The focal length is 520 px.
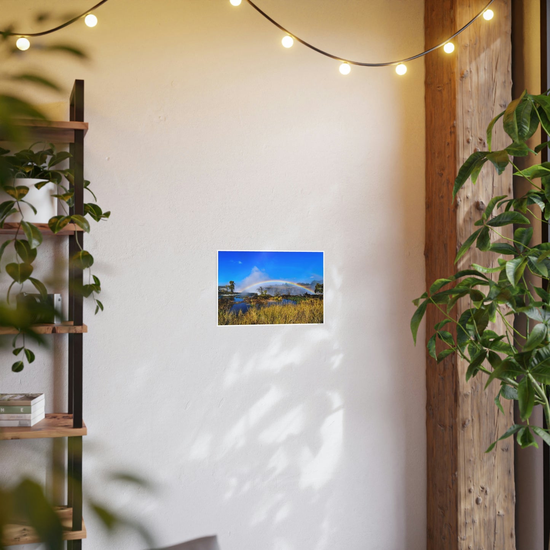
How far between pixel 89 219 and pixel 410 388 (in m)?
2.11

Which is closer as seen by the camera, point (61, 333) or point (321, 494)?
point (61, 333)

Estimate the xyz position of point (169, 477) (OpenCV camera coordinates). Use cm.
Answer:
(-56, 107, 276)

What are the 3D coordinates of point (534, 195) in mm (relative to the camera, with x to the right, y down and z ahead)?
(1087, -335, 2182)

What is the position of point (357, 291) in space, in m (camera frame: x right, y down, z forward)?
(0.49, 0.10, 3.12)

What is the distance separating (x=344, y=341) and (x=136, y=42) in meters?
2.03

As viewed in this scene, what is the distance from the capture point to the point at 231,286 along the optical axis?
9.56 feet

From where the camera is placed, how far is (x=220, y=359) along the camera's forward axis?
113 inches

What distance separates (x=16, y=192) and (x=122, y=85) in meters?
1.02

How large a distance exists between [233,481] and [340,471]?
0.64 m

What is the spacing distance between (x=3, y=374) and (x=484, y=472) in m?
2.59

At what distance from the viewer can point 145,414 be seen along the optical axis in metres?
2.75

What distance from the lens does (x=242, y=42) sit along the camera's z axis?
9.70 feet

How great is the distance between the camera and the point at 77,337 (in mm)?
2328

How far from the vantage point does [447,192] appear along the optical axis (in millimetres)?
3008

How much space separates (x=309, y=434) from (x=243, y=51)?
87.3 inches

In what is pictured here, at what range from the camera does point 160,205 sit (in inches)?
111

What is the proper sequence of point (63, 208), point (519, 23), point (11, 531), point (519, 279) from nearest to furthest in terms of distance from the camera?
point (11, 531), point (519, 279), point (63, 208), point (519, 23)

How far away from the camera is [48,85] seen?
303mm

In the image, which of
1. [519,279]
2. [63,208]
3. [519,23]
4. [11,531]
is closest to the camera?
[11,531]

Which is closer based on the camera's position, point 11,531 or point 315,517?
point 11,531

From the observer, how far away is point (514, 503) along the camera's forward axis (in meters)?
2.96

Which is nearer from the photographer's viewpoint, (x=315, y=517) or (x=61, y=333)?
(x=61, y=333)
